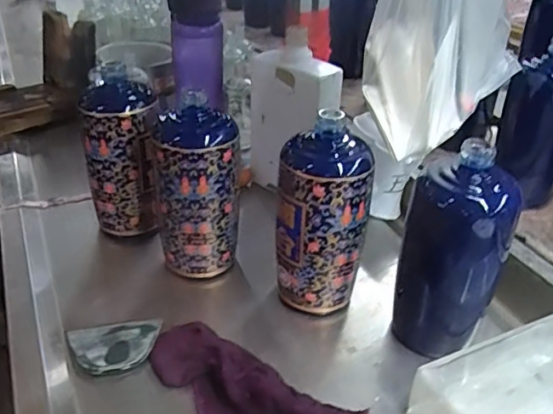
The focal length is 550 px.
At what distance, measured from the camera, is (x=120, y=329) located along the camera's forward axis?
0.49 metres

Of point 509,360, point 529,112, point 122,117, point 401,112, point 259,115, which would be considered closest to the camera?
point 509,360

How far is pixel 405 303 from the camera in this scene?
0.50 metres

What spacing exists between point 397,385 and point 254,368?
12.2 cm

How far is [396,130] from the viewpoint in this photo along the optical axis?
0.48m

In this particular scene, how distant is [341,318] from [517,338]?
0.517 feet

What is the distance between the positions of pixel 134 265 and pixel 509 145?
1.462 feet

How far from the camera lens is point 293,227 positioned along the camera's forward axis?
1.571 feet

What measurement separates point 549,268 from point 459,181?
18.6 centimetres

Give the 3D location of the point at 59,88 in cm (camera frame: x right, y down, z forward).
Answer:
(-36.4, -19.8, 91.8)

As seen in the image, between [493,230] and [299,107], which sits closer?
[493,230]

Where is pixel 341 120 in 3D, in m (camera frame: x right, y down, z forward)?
(0.055, -0.073, 0.462)

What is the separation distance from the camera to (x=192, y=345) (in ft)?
1.54

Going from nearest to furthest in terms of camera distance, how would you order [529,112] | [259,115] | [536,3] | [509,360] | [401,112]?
[509,360], [401,112], [529,112], [259,115], [536,3]

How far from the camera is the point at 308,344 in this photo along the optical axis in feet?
1.65

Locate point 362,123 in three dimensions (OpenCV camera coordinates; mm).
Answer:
(110, -108, 712)

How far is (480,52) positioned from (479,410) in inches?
12.69

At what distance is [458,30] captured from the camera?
0.49 metres

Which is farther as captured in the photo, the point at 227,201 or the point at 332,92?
the point at 332,92

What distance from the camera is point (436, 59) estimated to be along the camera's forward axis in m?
0.46

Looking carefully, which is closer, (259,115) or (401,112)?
(401,112)

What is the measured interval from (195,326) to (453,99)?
32.5 centimetres

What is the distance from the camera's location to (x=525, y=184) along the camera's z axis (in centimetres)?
64.9
